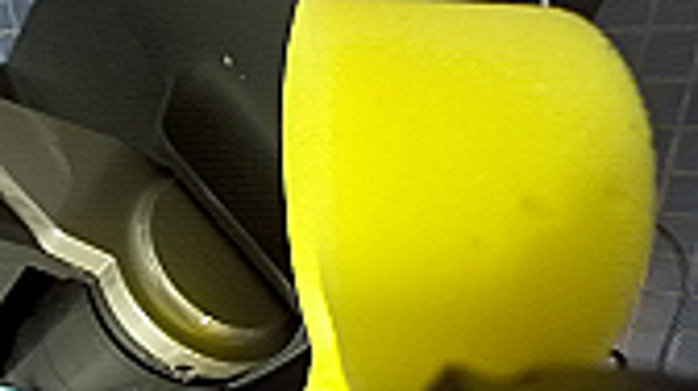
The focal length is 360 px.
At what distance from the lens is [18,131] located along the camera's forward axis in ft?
0.591

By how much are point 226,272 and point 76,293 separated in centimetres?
7.3

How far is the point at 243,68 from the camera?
0.738ft

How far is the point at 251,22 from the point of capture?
216 mm

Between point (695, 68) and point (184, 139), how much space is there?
0.517 m

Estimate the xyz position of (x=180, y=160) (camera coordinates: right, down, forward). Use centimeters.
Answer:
(-8.7, -2.1, 19.9)

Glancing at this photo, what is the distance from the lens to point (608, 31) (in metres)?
0.400

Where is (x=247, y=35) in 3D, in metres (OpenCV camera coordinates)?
(-0.055, -0.099, 0.219)

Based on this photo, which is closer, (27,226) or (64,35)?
(27,226)

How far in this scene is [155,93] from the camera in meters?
0.273

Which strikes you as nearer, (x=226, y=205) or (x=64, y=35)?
(x=226, y=205)

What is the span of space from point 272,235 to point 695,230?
20.69 inches

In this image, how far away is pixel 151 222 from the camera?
0.179 meters

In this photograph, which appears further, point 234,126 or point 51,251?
point 234,126

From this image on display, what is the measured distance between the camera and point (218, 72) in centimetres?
23.0

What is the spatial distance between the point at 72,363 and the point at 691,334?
2.225 ft

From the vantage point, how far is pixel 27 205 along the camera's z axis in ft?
0.522
